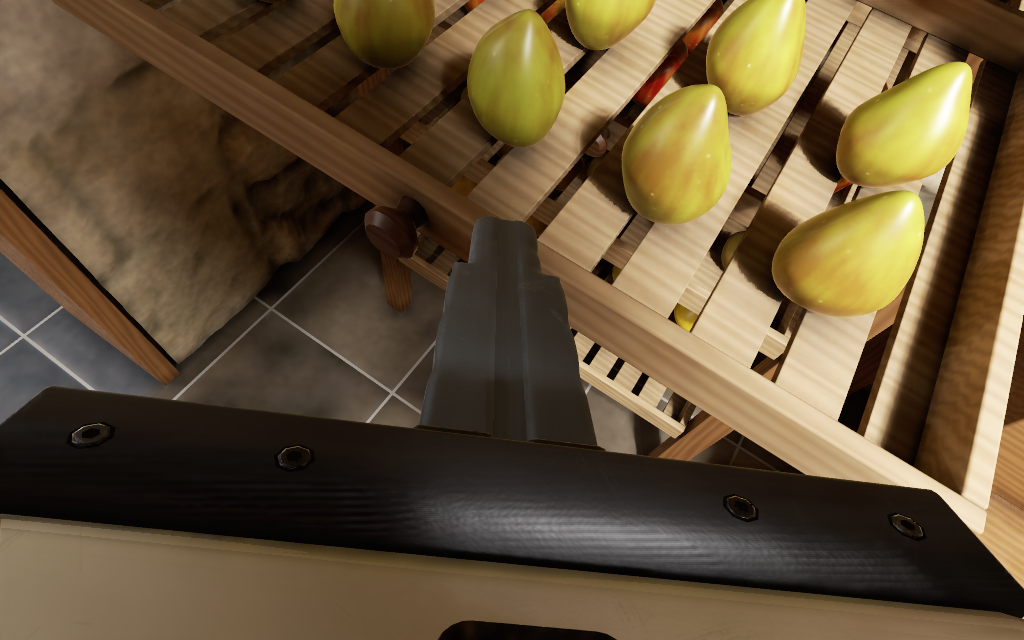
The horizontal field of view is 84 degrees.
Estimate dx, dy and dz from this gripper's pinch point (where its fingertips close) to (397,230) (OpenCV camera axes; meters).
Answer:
(-0.052, -0.019, 0.073)

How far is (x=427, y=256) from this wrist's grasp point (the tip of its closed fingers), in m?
0.89

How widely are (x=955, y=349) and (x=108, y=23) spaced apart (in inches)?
20.78

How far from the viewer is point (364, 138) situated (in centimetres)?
29.7

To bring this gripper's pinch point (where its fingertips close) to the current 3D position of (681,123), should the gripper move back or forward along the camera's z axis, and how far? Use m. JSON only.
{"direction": "forward", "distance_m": 0.069}

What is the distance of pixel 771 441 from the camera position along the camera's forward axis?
0.888 feet

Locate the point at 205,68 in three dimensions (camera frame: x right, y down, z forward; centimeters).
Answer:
(-17.2, -14.1, 31.7)

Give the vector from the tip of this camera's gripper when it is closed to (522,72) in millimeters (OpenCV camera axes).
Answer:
(9, -104, 90)

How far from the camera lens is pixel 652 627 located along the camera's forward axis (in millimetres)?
58

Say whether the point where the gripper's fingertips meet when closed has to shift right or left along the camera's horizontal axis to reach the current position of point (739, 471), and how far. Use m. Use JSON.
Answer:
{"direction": "right", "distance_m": 0.037}

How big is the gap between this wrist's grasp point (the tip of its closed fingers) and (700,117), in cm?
13.5

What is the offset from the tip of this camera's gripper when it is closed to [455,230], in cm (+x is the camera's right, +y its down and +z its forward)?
(-2.5, -2.1, 8.6)

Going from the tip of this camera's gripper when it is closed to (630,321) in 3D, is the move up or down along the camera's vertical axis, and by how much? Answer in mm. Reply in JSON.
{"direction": "down", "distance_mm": 26}

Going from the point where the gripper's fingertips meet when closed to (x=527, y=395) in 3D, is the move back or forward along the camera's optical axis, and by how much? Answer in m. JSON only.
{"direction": "back", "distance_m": 0.098}

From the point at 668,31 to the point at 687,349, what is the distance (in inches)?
11.72

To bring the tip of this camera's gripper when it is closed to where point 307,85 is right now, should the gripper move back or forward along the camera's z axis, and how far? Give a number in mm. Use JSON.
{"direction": "forward", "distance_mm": 155}

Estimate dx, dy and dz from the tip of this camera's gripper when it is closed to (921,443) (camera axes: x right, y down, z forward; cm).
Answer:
(21.3, 8.8, 8.3)

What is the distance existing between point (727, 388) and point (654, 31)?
30.7cm

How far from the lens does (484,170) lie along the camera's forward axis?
2.392ft

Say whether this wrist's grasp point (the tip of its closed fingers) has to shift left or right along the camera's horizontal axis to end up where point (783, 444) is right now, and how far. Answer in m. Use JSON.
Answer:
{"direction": "right", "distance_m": 0.132}
